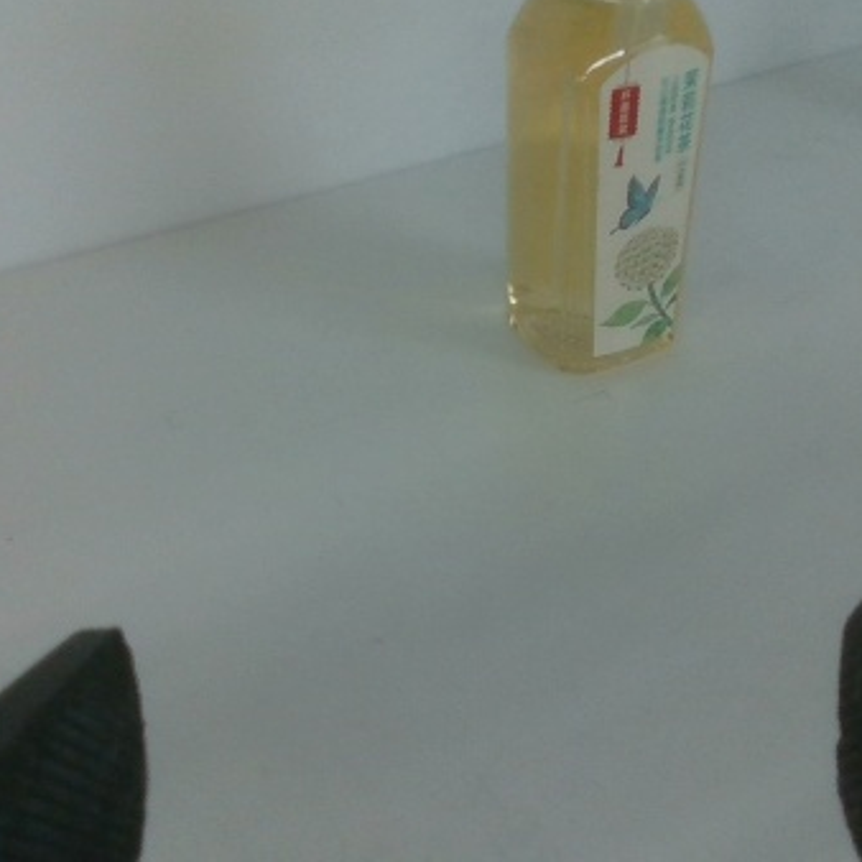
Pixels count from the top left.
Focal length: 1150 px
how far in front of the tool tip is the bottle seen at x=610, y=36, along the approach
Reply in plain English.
Roughly 11.3 inches.
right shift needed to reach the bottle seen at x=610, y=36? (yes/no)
yes
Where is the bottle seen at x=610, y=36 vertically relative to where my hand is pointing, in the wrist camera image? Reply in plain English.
1.9 inches up in the tool frame.
